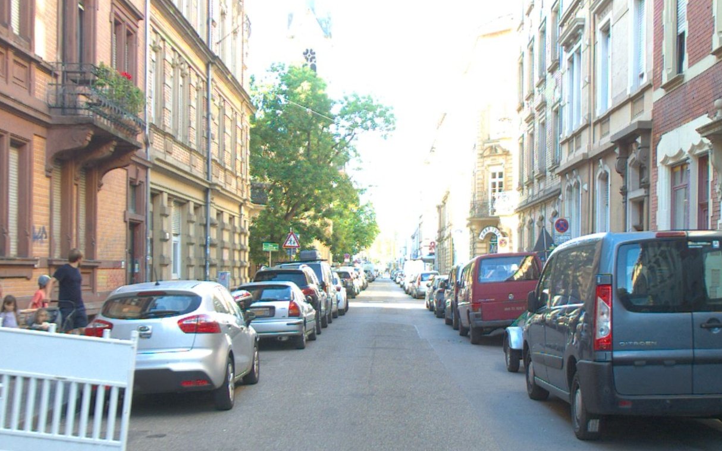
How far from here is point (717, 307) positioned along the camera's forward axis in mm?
8227

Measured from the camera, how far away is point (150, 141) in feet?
81.6

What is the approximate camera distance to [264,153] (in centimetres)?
6260

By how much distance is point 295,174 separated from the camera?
175ft

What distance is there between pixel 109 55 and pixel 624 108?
1237cm

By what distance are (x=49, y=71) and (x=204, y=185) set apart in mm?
14325

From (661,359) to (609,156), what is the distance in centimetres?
1754

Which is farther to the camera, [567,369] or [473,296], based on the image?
[473,296]

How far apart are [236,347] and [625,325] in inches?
190

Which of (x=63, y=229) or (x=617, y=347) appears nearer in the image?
(x=617, y=347)

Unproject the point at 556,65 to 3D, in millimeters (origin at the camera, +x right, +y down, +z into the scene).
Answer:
(6645, -5170, 32969)

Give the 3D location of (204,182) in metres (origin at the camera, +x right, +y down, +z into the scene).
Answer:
(-5.11, -1.34, 31.40)

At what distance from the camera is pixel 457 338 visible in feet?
75.3

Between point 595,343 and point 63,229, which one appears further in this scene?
point 63,229

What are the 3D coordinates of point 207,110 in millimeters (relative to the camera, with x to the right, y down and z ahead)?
(-5248, -3744, 33007)

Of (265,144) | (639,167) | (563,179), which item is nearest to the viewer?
(639,167)

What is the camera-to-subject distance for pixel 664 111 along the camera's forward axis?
67.2ft

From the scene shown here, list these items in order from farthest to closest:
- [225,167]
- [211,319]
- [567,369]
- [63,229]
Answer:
[225,167] > [63,229] > [211,319] > [567,369]

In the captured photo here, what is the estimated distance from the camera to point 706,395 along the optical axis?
8.44 m

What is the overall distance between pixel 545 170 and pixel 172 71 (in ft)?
47.2

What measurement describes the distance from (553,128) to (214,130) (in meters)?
11.8

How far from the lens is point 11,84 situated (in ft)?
51.3

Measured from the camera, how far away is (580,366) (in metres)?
9.57
